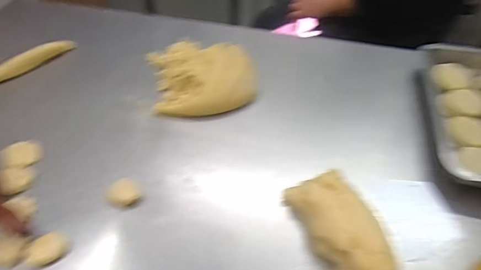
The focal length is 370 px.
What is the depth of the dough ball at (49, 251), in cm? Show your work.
Endpoints: (24, 261), (68, 239)
Real size ~ 6.2 cm
Apparent size = sqrt((68 - 24)**2 + (261 - 239)**2) = 49 px
Depth = focal length * real size / apparent size = 370 * 6.2 / 49 = 46.8 cm
